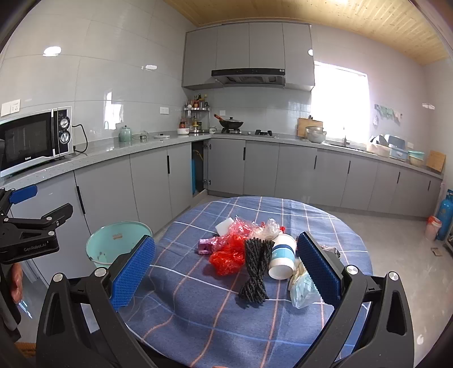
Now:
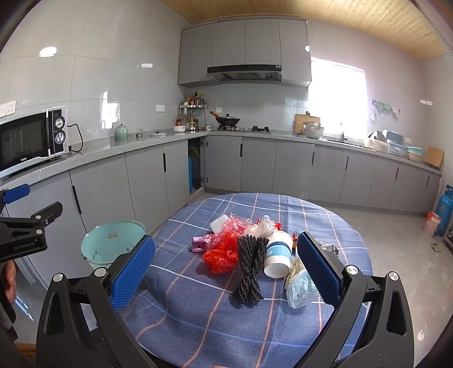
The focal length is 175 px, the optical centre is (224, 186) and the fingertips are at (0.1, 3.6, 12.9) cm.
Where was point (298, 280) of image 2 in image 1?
[302, 281]
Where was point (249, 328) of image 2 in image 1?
[255, 327]
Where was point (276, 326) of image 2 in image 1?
[280, 325]
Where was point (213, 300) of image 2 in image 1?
[220, 300]
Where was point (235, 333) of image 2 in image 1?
[241, 332]
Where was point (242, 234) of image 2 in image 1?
[248, 237]
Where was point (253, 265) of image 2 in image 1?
[259, 267]
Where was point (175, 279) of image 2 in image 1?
[182, 280]
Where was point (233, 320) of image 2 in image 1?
[239, 320]
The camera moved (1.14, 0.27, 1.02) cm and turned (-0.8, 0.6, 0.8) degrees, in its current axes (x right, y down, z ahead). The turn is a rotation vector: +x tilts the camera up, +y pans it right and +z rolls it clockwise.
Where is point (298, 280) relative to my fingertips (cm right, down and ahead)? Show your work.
Same point in image 1: (302, 281)
Lens distortion: too large to triangulate
Depth by eye ≈ 23.2 cm
Right of the camera ≈ 11.9 cm
Down from the camera ≈ 15.1 cm
Offset = (right, down, depth) - fingertips = (11.9, 15.1, 23.2) - (0.1, 3.6, 12.9) = (11.8, 11.5, 10.3) cm
Between the fingers? no
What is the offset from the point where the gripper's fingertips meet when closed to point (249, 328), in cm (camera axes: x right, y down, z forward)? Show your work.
Same point in image 1: (255, 327)
Lens distortion: too large to triangulate
Depth by eye ≈ 19.5 cm
Right of the camera ≈ 3.9 cm
Down from the camera ≈ 21.4 cm
Offset = (right, down, depth) - fingertips = (3.9, 21.4, 19.5) - (0.1, 3.6, 12.9) = (3.8, 17.8, 6.6) cm
Between the fingers? no
